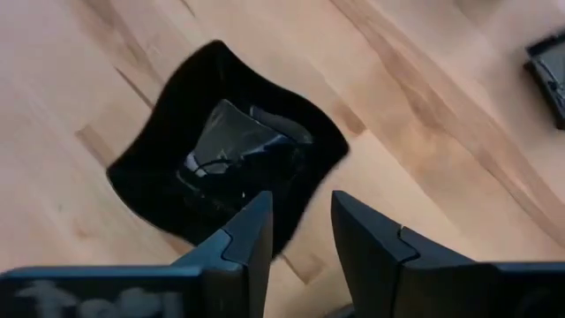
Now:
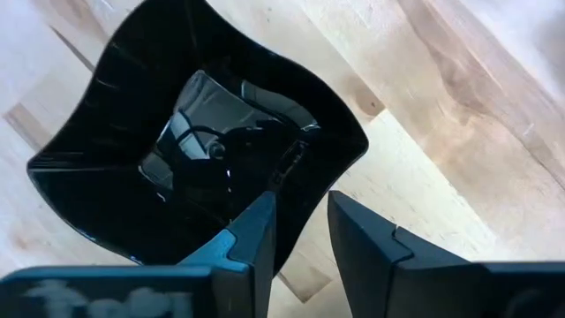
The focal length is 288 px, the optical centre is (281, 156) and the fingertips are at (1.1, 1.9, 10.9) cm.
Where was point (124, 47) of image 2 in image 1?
[178, 82]
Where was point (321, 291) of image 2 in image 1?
[322, 275]
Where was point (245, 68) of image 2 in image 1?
[257, 97]
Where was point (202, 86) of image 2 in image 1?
[226, 111]
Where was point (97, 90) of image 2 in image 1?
[157, 115]
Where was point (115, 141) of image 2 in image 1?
[163, 153]
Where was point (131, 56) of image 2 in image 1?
[181, 89]
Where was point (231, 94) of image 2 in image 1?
[248, 116]
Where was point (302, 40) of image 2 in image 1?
[303, 76]
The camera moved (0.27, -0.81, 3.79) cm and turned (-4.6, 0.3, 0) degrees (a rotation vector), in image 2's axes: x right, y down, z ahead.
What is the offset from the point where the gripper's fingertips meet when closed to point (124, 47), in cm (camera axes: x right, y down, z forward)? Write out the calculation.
Match in image 1: (178, 82)
Lens distortion: small
Corrected for the turn = (178, 82) rotated by (4.6, -0.3, 0) degrees = (174, 57)
Shift in x = 174 - 124 = 50 px
Pixels from centre = 174 - 281 = -107 px
Depth = (focal length * move right - pixels from centre * move ahead) / shift = (288 * 0.27 - (-107) * 3.79) / 50 = (77.76 - (-405.53)) / 50 = 483.29 / 50 = 9.7 cm
Right of the camera = (x - centre x) * depth / focal length = (124 - 281) * 9.7 / 288 = -5.3 cm
Down from the camera = (y - centre y) * depth / focal length = (47 - 156) * 9.7 / 288 = -3.7 cm
From the fingertips = (right, down, depth) - fingertips = (-5.3, -3.7, 9.7) - (1.1, 1.9, 10.9) = (-6.4, -5.6, -1.2) cm
Between the fingers? no
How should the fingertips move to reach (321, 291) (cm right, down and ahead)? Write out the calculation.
Match in image 1: (322, 275)
Lens distortion: small
Corrected for the turn = (322, 275) rotated by (4.6, -0.3, 0) degrees = (319, 249)
Shift in y = 249 - 291 = -42 px
Pixels from centre = 249 - 156 = 93 px
Depth = (focal length * move down - pixels from centre * move ahead) / shift = (288 * (-0.81) - 93 * 3.79) / (-42) = (-233.28 - 352.47) / (-42) = -585.75 / (-42) = 13.9 cm
Right of the camera = (x - centre x) * depth / focal length = (321 - 281) * 13.9 / 288 = 1.9 cm
Down from the camera = (y - centre y) * depth / focal length = (291 - 156) * 13.9 / 288 = 6.5 cm
From the fingertips = (right, down, depth) - fingertips = (1.9, 6.5, 13.9) - (1.1, 1.9, 10.9) = (0.8, 4.6, 3.0) cm
Between the fingers? no
